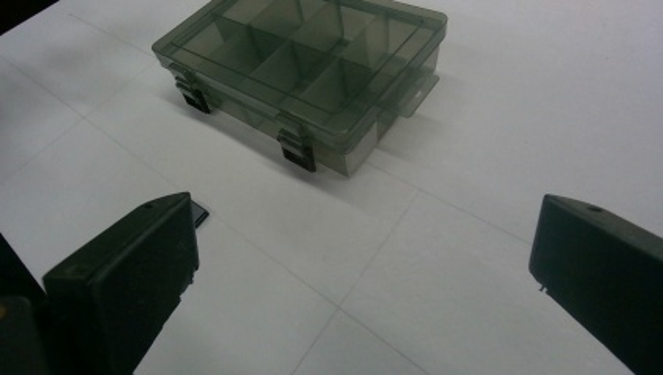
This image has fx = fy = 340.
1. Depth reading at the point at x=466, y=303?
0.186 m.
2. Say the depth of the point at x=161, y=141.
0.289 m.
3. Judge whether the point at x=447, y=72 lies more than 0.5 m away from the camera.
No.
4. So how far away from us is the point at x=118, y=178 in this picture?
0.274 m.
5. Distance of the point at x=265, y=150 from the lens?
0.265 m.
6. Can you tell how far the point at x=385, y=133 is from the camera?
0.253 m.
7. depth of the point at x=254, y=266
0.217 m.
